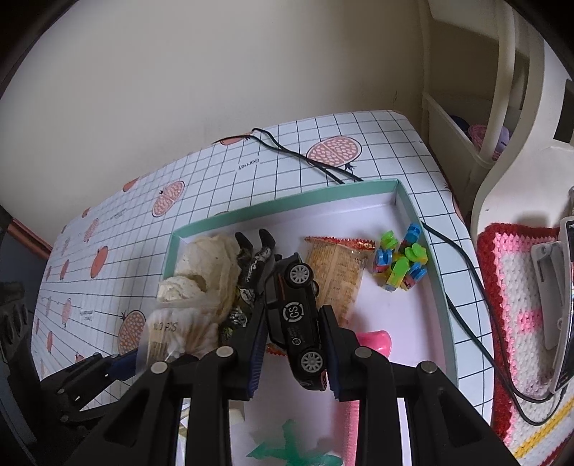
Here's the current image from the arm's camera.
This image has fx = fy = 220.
How far does the camera sit from the point at [235, 168]? Reply in plain English. It's 281 mm away.
Can you tell how far the point at [267, 223] is from the camera? Reply in plain English. 207 mm from the camera.
Can you estimate how far the point at [471, 292] is from the point at [323, 113]? Reply in plain English. It comes to 374 mm.
How far from the point at [235, 168] is the point at [297, 265]? Reply in plain English. Close to 226 mm.
How far would I have to move to get from the point at [320, 171] to the point at [267, 223] in a straight line? Reply in plain English. Looks like 89 mm.
What's the depth to the point at [471, 292]? Reply in plain English. Close to 134 mm.
Depth of the point at [323, 113] from the viewer? Reply in plain English. I'd say 350 mm.
How much distance separates the camera from the point at [320, 171]? Reply in plain English. 235 mm or so.
